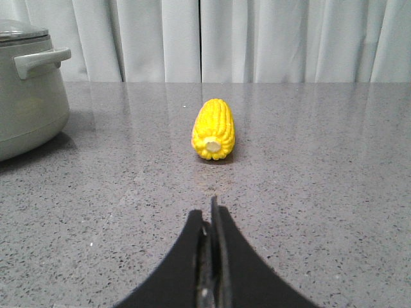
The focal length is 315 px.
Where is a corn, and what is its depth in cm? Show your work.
Position in the image: (213, 128)
Edge pixels: (192, 129), (235, 129)
Apparent span = 235 − 192 = 43 px
Actual span ≈ 5.0 cm
Depth = focal length × actual span ÷ apparent span = 315 × 5.0 ÷ 43 = 36.6 cm
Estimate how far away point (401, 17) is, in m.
0.667
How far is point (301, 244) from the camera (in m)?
0.241
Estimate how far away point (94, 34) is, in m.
0.749
